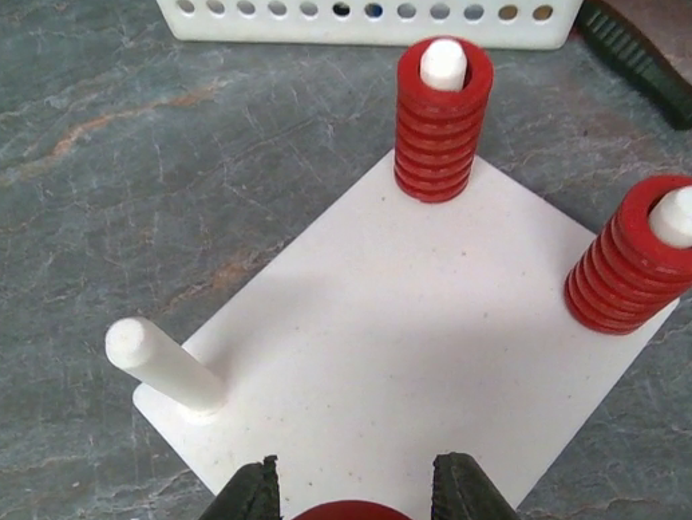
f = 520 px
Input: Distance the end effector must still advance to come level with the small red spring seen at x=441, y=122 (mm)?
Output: 98 millimetres
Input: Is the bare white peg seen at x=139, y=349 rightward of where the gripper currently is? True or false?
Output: False
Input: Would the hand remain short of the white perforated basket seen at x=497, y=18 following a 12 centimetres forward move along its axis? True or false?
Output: True
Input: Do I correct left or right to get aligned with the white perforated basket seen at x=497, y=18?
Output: Right
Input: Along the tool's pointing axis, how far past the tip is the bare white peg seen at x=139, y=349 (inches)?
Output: 1.5 inches
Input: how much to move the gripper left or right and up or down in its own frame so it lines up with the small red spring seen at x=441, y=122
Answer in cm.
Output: Right: 2.8 centimetres / up: 5.1 centimetres
